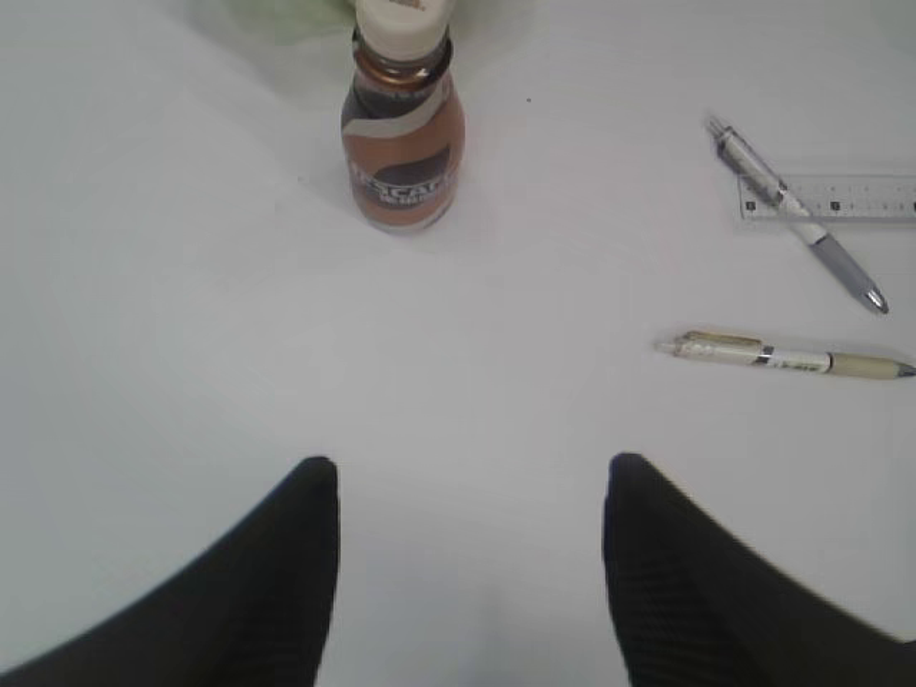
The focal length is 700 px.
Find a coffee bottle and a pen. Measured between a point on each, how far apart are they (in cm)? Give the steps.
Coffee bottle: pixel (402, 122), depth ≈ 28.6 cm
Pen: pixel (733, 149), depth ≈ 41.4 cm
Offset across the image ≈ 18.4 cm
Depth offset = 41.4 - 28.6 = 12.8 cm
Total distance = sqrt(offset across the image^2 + depth offset^2) = sqrt(18.4^2 + 12.8^2) = 22.4 cm
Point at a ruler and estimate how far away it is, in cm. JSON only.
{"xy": [835, 199], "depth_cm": 41.2}
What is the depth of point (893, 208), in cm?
41.3
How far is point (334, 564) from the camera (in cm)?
11.5
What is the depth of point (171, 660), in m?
0.064
